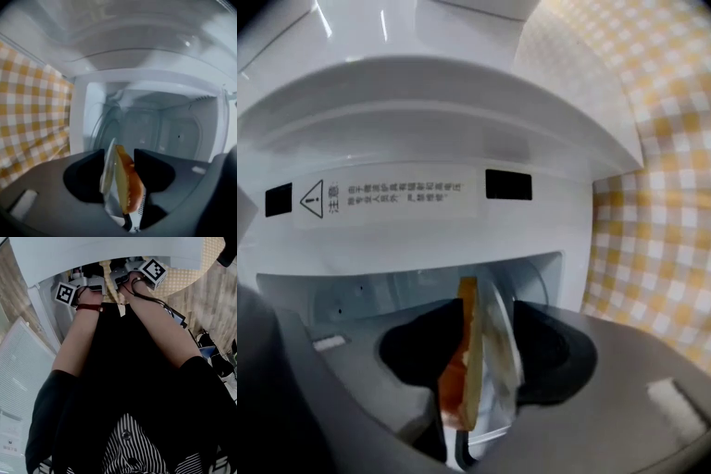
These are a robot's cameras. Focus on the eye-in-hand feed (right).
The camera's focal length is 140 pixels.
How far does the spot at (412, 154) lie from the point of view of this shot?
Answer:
4.8 centimeters.
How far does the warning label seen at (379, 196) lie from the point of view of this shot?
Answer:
4.7 centimeters.
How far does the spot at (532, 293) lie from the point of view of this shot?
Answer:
10.8 centimeters.
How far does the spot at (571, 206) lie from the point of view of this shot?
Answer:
7.3 centimeters.
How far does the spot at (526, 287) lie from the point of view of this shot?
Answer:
11.5 centimeters.
